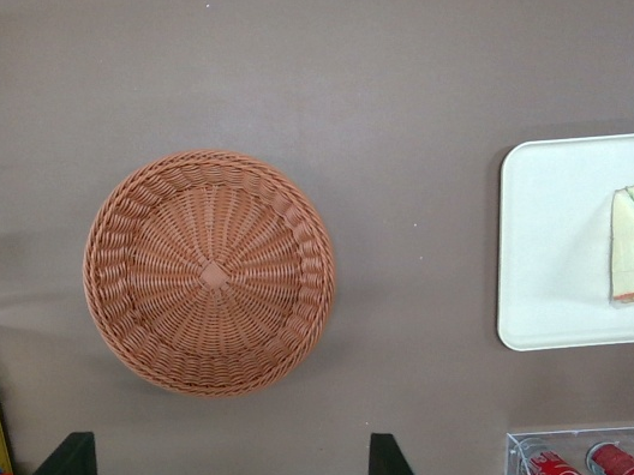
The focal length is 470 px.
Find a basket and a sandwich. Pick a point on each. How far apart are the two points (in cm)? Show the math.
Basket: at (210, 271), depth: about 58.8 cm
Sandwich: at (630, 242), depth: about 58.2 cm
Difference in the image plane: about 53.0 cm
Depth difference = 58.8 - 58.2 = 0.6 cm
Straight-line distance = sqrt(difference in the image plane^2 + depth difference^2) = sqrt(53.0^2 + 0.6^2) = 53.0 cm
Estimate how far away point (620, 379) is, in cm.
62.8
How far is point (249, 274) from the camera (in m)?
0.588
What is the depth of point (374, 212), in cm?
58.2
